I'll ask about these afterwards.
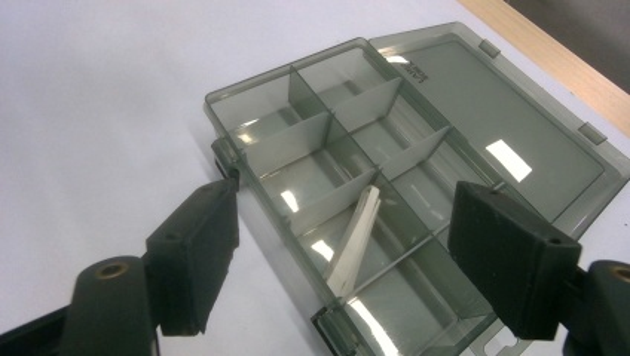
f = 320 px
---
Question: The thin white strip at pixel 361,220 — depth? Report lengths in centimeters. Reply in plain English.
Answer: It's 18.7 centimeters away.

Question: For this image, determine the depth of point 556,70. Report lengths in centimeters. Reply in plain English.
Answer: Around 34.9 centimeters.

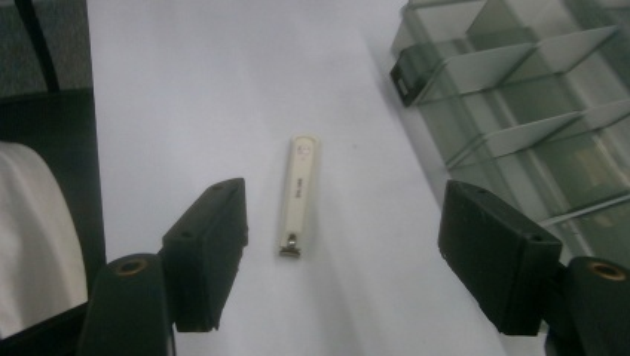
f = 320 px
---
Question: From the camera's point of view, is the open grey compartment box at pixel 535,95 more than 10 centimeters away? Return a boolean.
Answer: True

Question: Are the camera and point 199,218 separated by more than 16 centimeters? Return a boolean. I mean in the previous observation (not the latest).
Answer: False

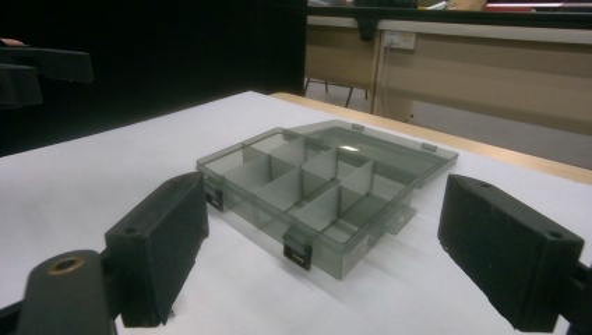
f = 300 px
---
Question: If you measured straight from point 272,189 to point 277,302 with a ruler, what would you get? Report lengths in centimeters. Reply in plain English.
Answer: 10.2 centimeters or so.

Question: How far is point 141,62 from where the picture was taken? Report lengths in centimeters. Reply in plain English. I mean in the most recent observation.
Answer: Point 141,62 sits about 86.3 centimeters away.

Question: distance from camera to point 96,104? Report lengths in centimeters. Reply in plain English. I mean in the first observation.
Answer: I'd say 23.6 centimeters.

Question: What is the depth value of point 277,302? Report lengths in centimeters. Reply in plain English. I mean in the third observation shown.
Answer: It's 22.3 centimeters away.

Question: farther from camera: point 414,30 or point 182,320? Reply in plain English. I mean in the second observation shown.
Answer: That would be point 414,30.

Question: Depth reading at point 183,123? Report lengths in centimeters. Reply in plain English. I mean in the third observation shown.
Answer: Roughly 53.6 centimeters.

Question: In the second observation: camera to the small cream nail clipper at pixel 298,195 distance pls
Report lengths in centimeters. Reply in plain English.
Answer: It's 16.8 centimeters away.

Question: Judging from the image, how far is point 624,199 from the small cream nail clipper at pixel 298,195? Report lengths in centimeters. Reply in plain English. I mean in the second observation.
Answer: I get 16.7 centimeters.

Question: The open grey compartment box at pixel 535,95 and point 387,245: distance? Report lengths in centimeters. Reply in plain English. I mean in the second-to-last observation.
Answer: Roughly 13.0 centimeters in a straight line.

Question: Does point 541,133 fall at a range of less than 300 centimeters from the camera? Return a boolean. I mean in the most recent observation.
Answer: True

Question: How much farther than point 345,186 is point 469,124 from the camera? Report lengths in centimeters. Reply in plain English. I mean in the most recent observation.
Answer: 183.2 centimeters, approximately.

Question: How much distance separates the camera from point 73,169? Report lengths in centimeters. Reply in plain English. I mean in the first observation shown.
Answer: Roughly 21.0 centimeters from the viewpoint.

